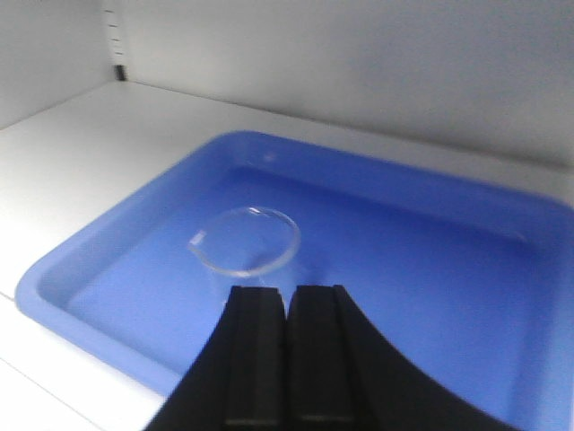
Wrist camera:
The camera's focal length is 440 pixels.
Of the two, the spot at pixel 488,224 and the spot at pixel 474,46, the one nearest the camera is the spot at pixel 488,224.
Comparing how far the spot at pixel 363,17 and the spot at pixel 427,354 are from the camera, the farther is the spot at pixel 363,17.
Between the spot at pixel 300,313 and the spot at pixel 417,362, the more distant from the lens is the spot at pixel 417,362.
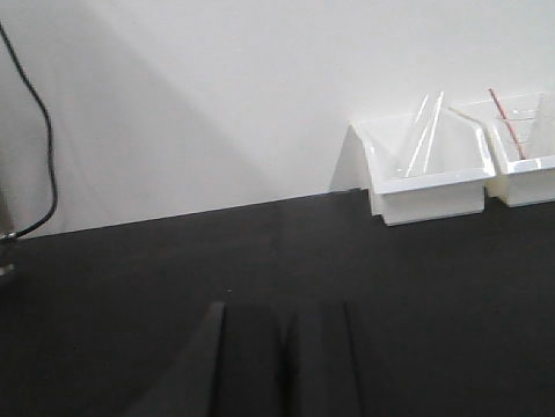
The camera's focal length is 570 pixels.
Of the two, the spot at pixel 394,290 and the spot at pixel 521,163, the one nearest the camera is the spot at pixel 394,290.
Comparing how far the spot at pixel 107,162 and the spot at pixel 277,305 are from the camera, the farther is the spot at pixel 107,162.
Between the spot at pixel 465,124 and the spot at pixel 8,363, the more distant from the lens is the spot at pixel 465,124.
